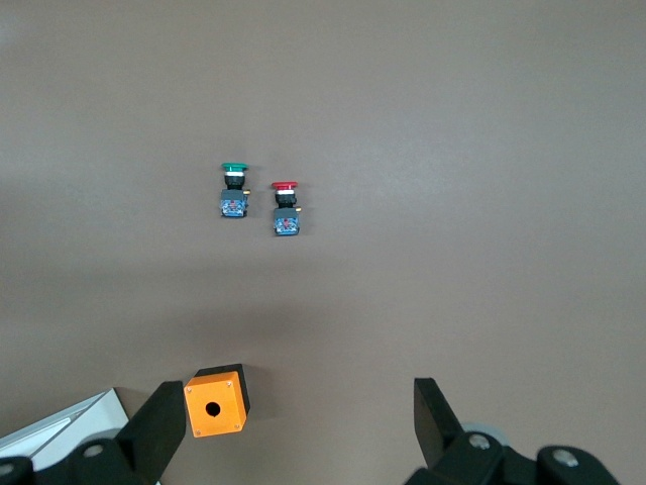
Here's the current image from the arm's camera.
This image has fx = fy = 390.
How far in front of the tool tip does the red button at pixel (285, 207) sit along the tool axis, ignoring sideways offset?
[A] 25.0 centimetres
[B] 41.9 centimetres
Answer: [B]
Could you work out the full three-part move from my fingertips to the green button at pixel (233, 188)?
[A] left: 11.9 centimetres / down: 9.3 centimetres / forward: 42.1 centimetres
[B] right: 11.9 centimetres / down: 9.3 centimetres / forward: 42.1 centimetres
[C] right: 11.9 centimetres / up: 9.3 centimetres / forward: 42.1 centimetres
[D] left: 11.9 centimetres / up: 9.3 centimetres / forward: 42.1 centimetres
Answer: [D]
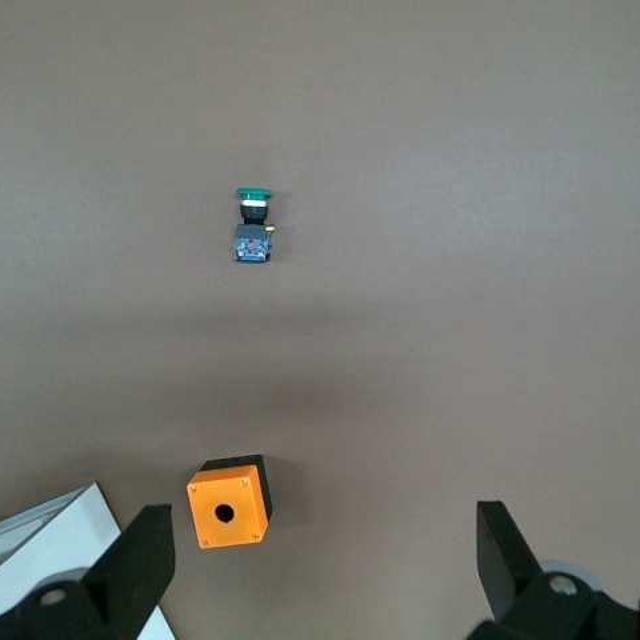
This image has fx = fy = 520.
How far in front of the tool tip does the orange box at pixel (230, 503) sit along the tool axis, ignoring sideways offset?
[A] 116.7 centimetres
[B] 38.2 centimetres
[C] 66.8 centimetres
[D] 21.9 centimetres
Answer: [B]
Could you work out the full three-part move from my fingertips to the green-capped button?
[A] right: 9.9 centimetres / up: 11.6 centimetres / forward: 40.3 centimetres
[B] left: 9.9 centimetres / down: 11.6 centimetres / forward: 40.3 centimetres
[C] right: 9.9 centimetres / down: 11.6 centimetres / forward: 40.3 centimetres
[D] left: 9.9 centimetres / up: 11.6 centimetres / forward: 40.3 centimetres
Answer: [D]
